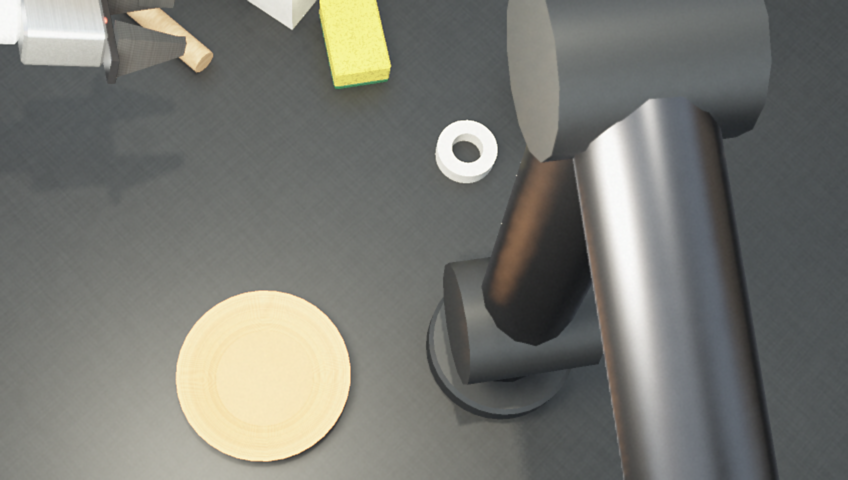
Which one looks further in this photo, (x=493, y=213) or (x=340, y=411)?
(x=493, y=213)

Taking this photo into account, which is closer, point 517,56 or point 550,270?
point 517,56

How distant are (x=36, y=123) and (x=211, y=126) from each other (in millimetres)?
167

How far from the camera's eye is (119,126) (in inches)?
45.43

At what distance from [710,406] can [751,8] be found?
0.665 ft

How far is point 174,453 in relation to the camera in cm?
106.3

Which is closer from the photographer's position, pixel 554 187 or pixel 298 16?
pixel 554 187

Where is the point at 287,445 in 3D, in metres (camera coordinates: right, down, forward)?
(-0.122, 0.183, 1.057)

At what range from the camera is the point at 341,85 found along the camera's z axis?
118.2cm

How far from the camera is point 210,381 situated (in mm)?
1079

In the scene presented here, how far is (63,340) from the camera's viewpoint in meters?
1.084

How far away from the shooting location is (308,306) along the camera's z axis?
109.5 centimetres

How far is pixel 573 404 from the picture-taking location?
1.113 m

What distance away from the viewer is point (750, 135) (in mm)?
1219

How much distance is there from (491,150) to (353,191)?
0.141m

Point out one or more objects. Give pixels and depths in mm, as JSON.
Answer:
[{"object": "sponge", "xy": [354, 42], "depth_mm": 1170}]

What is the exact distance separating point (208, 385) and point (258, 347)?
0.188 feet

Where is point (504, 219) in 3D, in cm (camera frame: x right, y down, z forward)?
(5.7, -1.4, 83.5)
